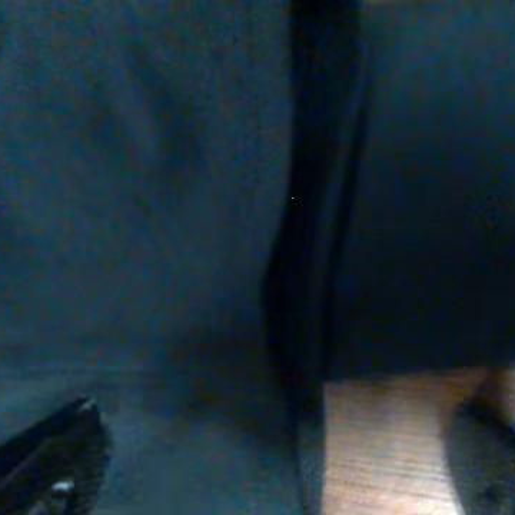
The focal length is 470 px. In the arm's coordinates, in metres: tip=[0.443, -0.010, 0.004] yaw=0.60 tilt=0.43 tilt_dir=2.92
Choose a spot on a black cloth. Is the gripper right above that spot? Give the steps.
Black cloth: at (189, 208)
Going straight down, the gripper lands at: (290, 403)
Gap right in the picture ≈ -0.023 m
Gap up in the picture ≈ 0.044 m
Picture right, in the arm's axes = (cos(yaw), sin(yaw)) = (cos(0.60), sin(0.60)) = (0.825, 0.565)
Picture up, in the arm's axes = (-sin(yaw), cos(yaw)) = (-0.565, 0.825)
Move = gap right × picture right + gap up × picture up = -0.023 × (0.825, 0.565) + 0.044 × (-0.565, 0.825) = (-0.044, 0.023) m
New position = tip + move = (0.443, -0.010) + (-0.044, 0.023) = (0.399, 0.013) m
Distance to move = √((-0.044)² + 0.023²) = 0.050 m
Lined up (within 0.02 m)? 0.050 ≥ 0.02, so no
